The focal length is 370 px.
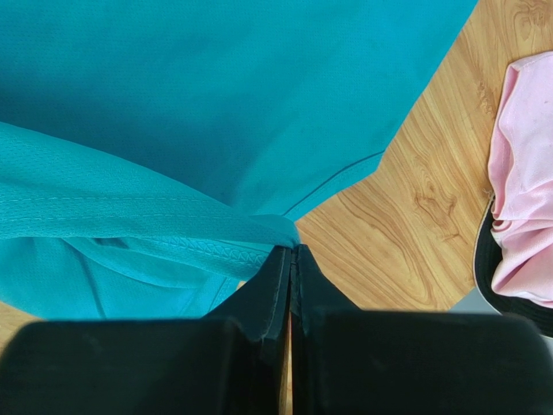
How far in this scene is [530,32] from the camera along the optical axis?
256 millimetres

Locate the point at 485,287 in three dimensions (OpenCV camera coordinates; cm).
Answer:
(22.8, 8.7, 39.3)

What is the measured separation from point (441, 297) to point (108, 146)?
1.163 ft

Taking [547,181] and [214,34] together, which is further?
[547,181]

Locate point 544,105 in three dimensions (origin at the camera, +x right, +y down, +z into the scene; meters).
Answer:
(0.215, -0.082, 0.287)

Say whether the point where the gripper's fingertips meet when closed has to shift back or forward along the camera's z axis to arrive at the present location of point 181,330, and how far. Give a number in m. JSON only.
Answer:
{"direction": "back", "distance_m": 0.115}

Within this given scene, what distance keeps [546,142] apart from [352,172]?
0.572ft

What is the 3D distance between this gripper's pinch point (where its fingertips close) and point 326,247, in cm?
14.8

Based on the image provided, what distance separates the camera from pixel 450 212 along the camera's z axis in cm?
32.5

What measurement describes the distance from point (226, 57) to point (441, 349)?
192 mm

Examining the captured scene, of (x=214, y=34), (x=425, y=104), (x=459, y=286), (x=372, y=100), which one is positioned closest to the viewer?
(x=214, y=34)

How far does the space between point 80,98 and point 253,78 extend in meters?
0.09

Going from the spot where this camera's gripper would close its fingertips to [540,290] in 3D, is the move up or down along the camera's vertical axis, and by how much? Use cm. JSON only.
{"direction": "down", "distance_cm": 6.2}

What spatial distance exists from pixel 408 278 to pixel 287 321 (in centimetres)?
29.8

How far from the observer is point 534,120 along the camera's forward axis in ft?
0.95

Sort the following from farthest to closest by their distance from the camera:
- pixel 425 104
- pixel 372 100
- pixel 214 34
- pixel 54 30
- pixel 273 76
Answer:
pixel 425 104
pixel 372 100
pixel 273 76
pixel 214 34
pixel 54 30

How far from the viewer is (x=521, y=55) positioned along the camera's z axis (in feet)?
0.87

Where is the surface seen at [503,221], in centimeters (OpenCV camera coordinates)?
(20.4, 1.3, 32.4)

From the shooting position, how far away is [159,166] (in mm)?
214

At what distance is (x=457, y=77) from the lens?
0.25 m

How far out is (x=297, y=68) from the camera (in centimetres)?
20.9

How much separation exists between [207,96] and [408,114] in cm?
14.0

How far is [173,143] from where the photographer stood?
21.1cm

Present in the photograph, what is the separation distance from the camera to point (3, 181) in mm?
160

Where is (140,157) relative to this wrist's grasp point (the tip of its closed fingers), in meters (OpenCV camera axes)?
(-0.080, -0.044, 0.059)

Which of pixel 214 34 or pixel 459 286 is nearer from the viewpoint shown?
pixel 214 34

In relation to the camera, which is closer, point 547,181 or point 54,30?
point 54,30
